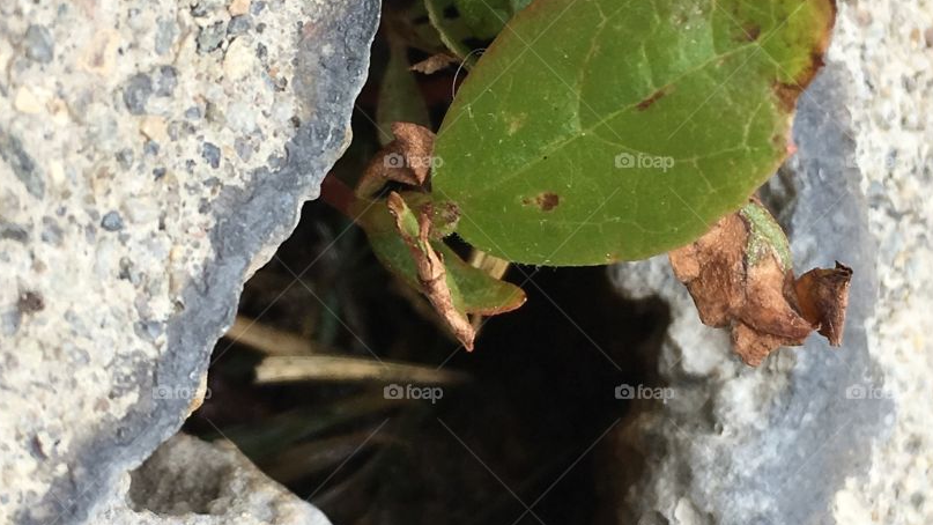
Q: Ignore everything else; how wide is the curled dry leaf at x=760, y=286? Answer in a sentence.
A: To fit around the curled dry leaf at x=760, y=286, the fingers should spread 1.1 cm.
